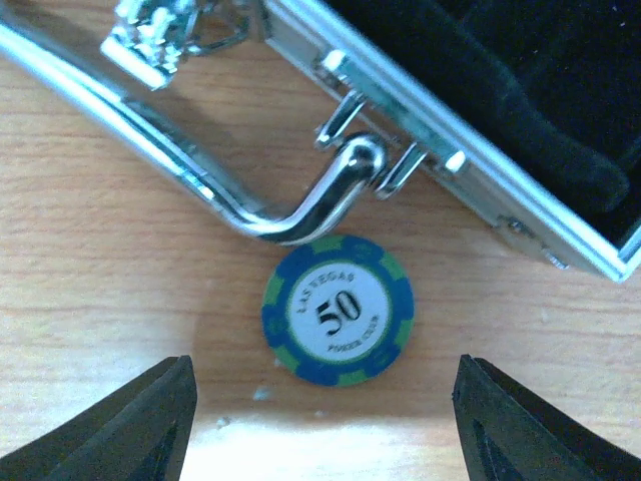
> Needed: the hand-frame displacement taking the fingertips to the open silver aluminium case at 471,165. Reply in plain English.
I'd say 3 centimeters to the right, 5 centimeters up and 0 centimeters forward.
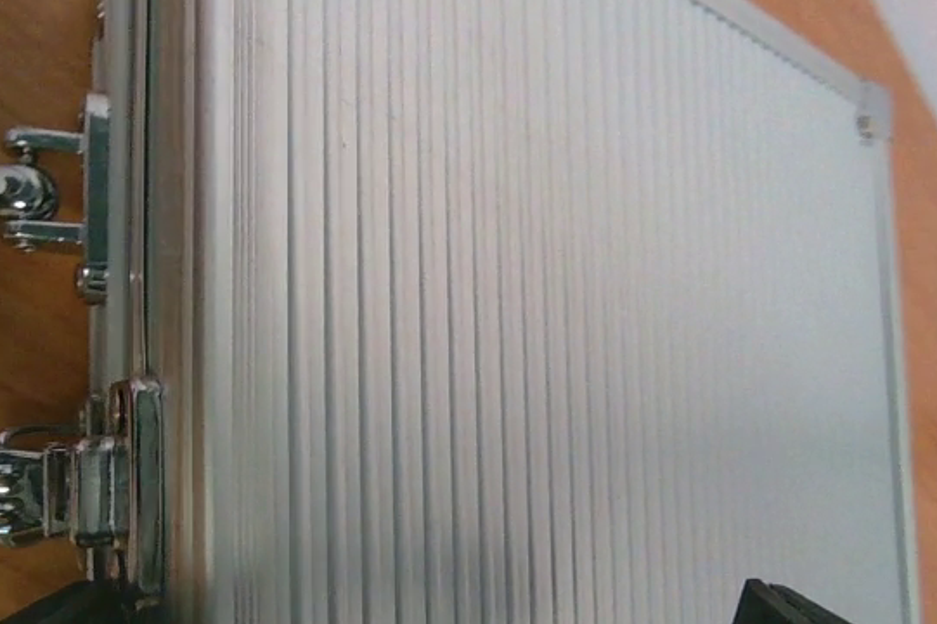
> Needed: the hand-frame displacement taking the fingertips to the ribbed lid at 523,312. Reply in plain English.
I'd say 2 centimeters to the right, 2 centimeters up and 7 centimeters forward.
